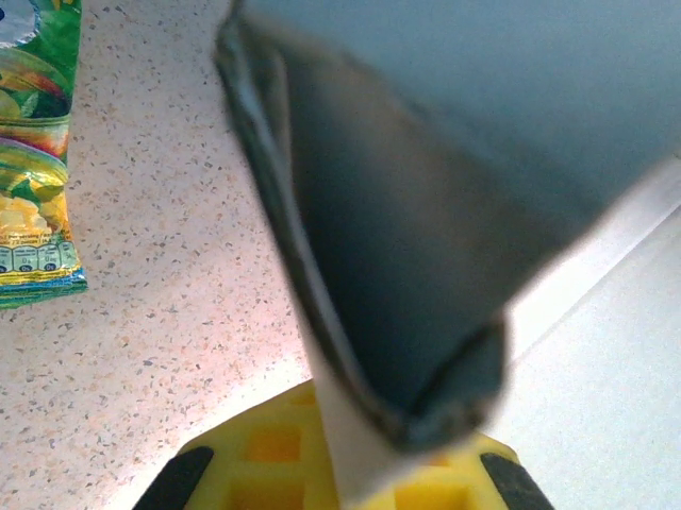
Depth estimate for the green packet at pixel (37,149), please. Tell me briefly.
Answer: Roughly 0.173 metres from the viewpoint.
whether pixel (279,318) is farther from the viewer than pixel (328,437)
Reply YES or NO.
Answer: YES
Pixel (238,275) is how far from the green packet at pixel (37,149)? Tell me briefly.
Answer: About 0.129 metres, straight-line.
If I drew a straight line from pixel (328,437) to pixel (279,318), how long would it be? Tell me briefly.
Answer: I get 0.225 metres.
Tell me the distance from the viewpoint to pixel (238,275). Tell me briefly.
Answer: Approximately 0.270 metres.
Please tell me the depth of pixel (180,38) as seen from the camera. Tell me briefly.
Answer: Roughly 0.254 metres from the viewpoint.
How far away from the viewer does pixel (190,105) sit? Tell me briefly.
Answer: 0.256 metres from the camera.
